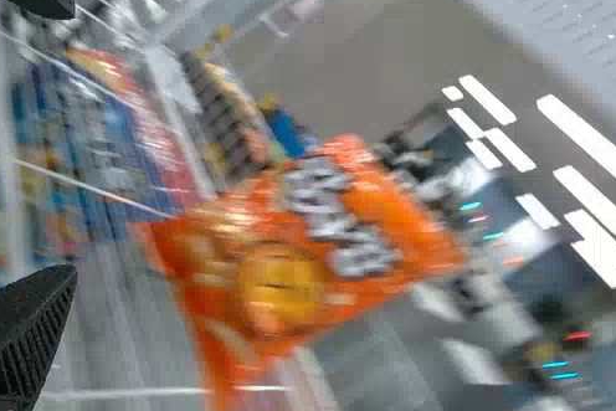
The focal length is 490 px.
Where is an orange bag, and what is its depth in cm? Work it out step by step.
Location: (318, 239)
Edges: (189, 319), (395, 185)
Apparent span = √((395 - 189)² + (319 - 185)²) = 246 px
Actual span ≈ 20.6 cm
Distance = focal length × actual span / apparent span = 490 × 20.6 / 246 = 41.0 cm
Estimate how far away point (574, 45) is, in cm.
40.4
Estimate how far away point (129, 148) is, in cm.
55.8
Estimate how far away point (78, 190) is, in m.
0.513
